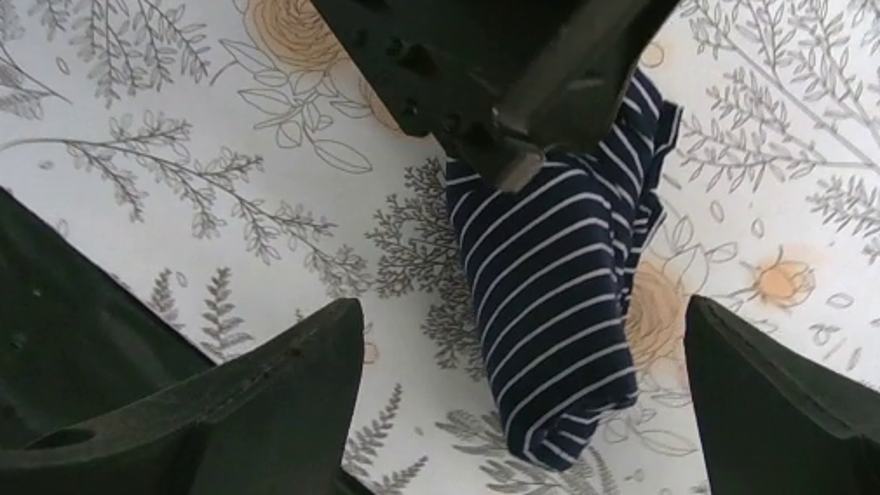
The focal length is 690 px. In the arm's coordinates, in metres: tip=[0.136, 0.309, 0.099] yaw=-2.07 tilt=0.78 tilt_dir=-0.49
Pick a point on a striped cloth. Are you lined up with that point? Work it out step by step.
Striped cloth: pixel (551, 253)
Where the gripper would land if it went straight down: (526, 291)
Gap right in the picture ~ 0.007 m
Gap up in the picture ~ 0.010 m
Picture right, in the arm's axes = (cos(yaw), sin(yaw)) = (cos(-2.07), sin(-2.07)) = (-0.479, -0.878)
Picture up, in the arm's axes = (-sin(yaw), cos(yaw)) = (0.878, -0.479)
Move = gap right * picture right + gap up * picture up = 0.007 * (-0.479, -0.878) + 0.010 * (0.878, -0.479) = (0.005, -0.011) m
New position = tip + move = (0.136, 0.309) + (0.005, -0.011) = (0.141, 0.298) m
Distance to move = sqrt(0.005**2 + (-0.011)**2) = 0.012 m
Lined up (within 0.02 m)? 0.012 < 0.02, so yes
